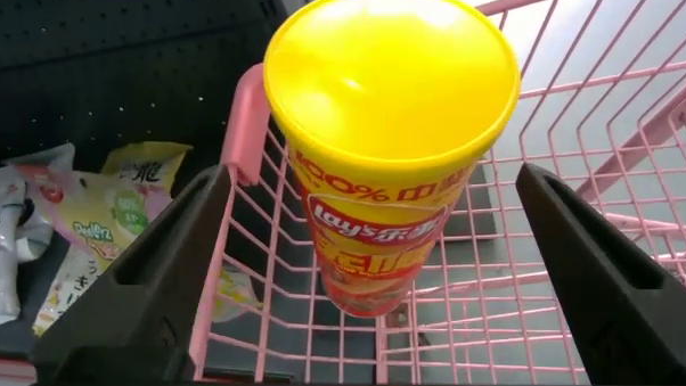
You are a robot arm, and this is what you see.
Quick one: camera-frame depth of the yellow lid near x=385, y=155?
9.3 cm.

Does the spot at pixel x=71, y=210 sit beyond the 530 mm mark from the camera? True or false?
False.

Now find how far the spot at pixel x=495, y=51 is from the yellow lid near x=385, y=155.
5.0 cm.

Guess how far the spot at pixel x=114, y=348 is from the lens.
6.4 cm.

